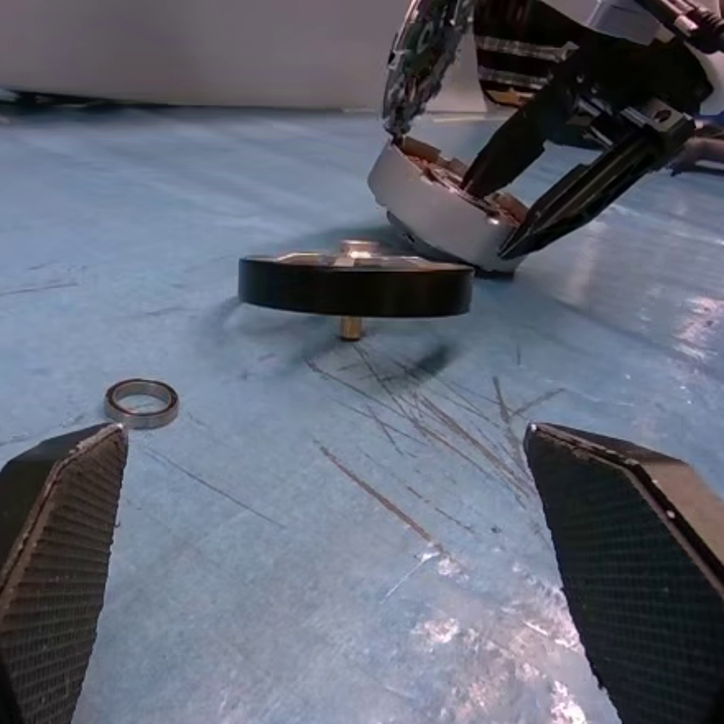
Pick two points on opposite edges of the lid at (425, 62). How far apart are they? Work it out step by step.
Actual size ≈ 2.9 cm
Edge pixels: (392, 47), (445, 71)
Size in the image = √((445 - 392)² + (71 - 47)²) = 58 px
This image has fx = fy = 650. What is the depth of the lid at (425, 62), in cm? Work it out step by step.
Depth = focal length · actual size / size in the image = 650 · 2.9 / 58 = 32.5 cm
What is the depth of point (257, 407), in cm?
18.9
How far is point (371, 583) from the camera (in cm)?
13.5
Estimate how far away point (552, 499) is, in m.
0.103
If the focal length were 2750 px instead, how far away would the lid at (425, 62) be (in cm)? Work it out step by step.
Depth = focal length · actual size / size in the image = 2750 · 2.9 / 58 = 137.5 cm
